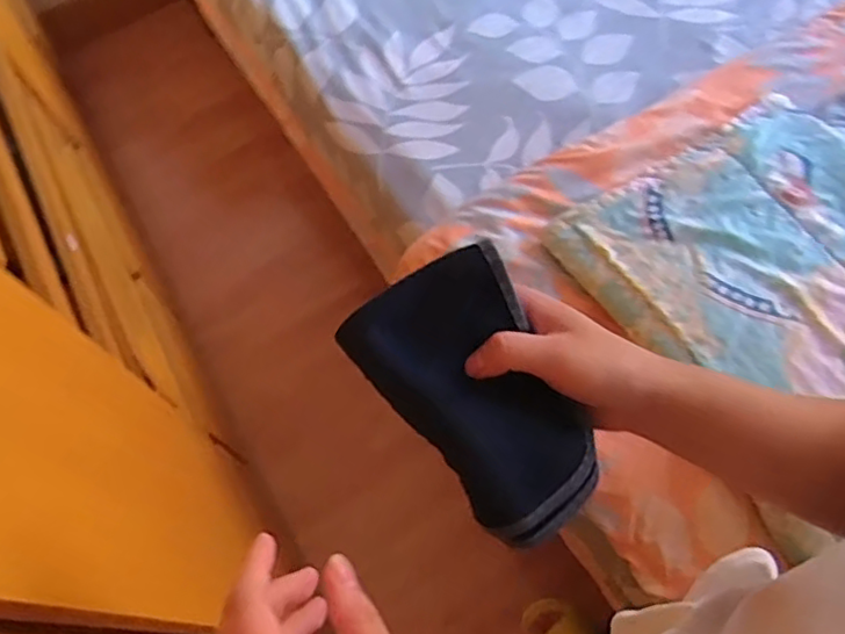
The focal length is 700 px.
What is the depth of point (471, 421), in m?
0.350
